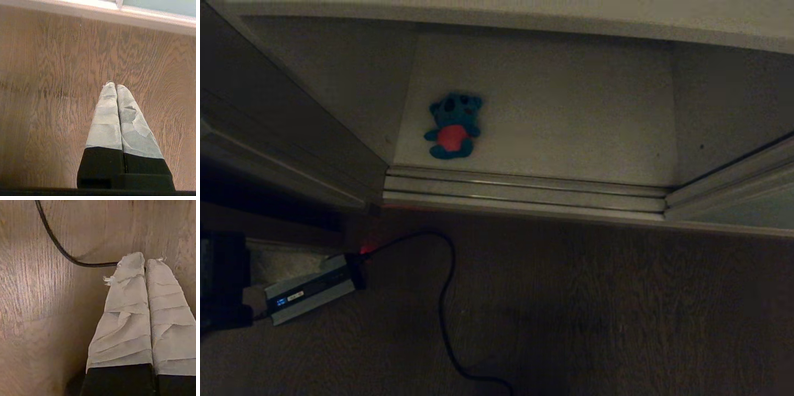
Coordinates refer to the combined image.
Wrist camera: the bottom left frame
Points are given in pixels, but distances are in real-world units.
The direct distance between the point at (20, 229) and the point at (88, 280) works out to 19.8 cm.
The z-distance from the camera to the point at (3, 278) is 63.9 cm.
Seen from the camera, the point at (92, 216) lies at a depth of 62.7 cm.
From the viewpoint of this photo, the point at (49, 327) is 74.7 cm away.
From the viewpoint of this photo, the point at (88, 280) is 71.0 cm away.
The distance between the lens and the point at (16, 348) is 75.1 cm.
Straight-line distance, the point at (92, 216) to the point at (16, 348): 37.1 cm.
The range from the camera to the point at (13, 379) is 80.3 cm.
